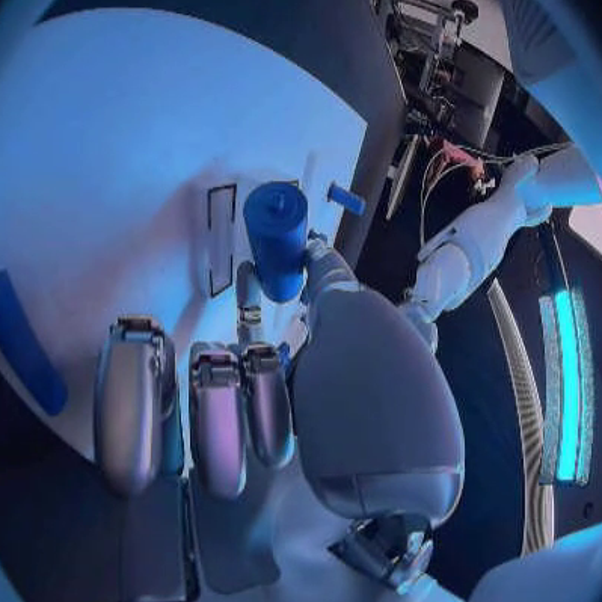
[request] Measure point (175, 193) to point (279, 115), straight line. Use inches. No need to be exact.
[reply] 3
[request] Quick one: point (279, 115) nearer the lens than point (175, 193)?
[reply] no
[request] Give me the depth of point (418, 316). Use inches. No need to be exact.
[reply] 13
